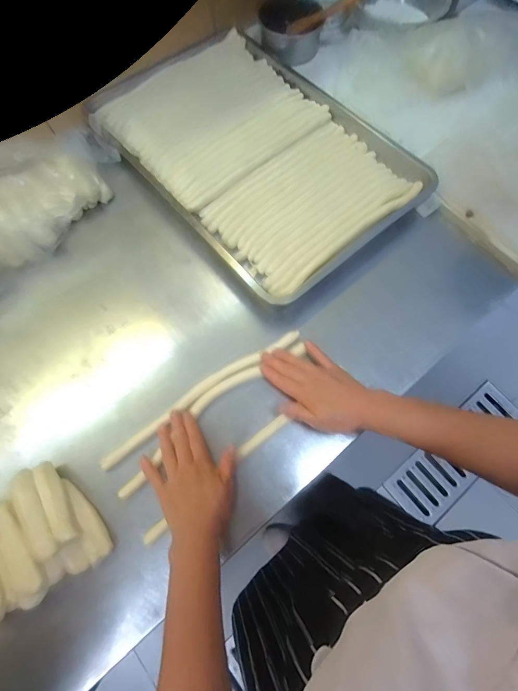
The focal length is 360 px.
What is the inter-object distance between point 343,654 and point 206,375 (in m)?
0.379

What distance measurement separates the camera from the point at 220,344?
559 millimetres

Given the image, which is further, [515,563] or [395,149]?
[395,149]

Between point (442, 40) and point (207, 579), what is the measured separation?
0.904 meters

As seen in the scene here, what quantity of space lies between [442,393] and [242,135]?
0.674m

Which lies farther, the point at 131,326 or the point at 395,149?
the point at 395,149

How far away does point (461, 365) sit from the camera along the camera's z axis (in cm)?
73.7

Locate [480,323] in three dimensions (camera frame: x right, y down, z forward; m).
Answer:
(0.416, -0.041, 0.673)

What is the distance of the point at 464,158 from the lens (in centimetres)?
66.2

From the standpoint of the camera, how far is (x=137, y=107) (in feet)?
2.252

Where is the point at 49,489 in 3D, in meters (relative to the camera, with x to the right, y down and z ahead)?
(-0.251, 0.172, 0.427)

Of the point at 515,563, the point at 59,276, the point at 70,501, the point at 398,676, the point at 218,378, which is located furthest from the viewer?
the point at 59,276

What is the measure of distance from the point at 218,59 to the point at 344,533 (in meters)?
0.916

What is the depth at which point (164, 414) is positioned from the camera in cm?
50.2

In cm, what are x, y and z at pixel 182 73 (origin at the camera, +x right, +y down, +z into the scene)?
(-15.3, -54.5, 71.7)

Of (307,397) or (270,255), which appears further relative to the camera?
(270,255)

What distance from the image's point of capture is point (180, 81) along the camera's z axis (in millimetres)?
713

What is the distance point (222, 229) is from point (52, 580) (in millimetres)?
543

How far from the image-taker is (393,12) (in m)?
0.756

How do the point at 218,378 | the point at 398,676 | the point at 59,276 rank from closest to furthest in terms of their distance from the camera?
1. the point at 398,676
2. the point at 218,378
3. the point at 59,276

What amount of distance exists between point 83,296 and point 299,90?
0.577 metres

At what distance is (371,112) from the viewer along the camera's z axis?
0.718 m

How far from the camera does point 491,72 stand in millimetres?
639
